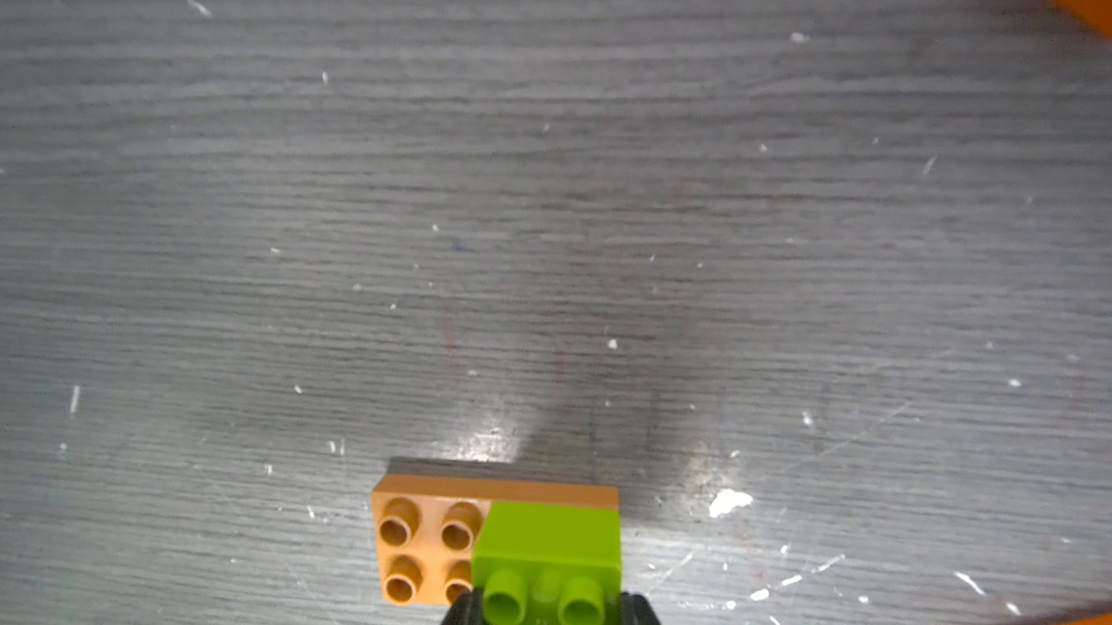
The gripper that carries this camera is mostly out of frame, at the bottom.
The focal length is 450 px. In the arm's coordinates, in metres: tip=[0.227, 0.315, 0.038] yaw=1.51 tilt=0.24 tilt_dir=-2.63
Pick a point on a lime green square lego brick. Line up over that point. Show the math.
Lime green square lego brick: at (545, 545)
Going straight down, the gripper lands at: (569, 614)
Error right in the image ≈ -0.007 m
Error up in the image ≈ 0.012 m
Image right, in the arm's axes = (cos(yaw), sin(yaw)) = (cos(1.51), sin(1.51)) = (0.061, 0.998)
Image up, in the arm's axes = (-sin(yaw), cos(yaw)) = (-0.998, 0.061)
Move = error right * image right + error up * image up = -0.007 * (0.061, 0.998) + 0.012 * (-0.998, 0.061) = (-0.012, -0.006) m
Goal = tip + move = (0.227, 0.315) + (-0.012, -0.006) = (0.215, 0.309) m
Length of the move = sqrt((-0.012)^2 + (-0.006)^2) = 0.013 m
Lined up before moving (within 0.02 m)? 0.013 < 0.02, so yes
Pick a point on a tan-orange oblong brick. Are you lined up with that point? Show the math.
Tan-orange oblong brick: at (421, 538)
Going straight down, the gripper lands at: (569, 614)
Error right in the image ≈ -0.040 m
Error up in the image ≈ 0.003 m
Image right, in the arm's axes = (cos(yaw), sin(yaw)) = (cos(1.51), sin(1.51)) = (0.061, 0.998)
Image up, in the arm's axes = (-sin(yaw), cos(yaw)) = (-0.998, 0.061)
Move = error right * image right + error up * image up = -0.040 * (0.061, 0.998) + 0.003 * (-0.998, 0.061) = (-0.005, -0.040) m
Goal = tip + move = (0.227, 0.315) + (-0.005, -0.040) = (0.222, 0.275) m
Length of the move = sqrt((-0.005)^2 + (-0.040)^2) = 0.040 m
Lined up (within 0.02 m)? 0.040 >= 0.02, so no
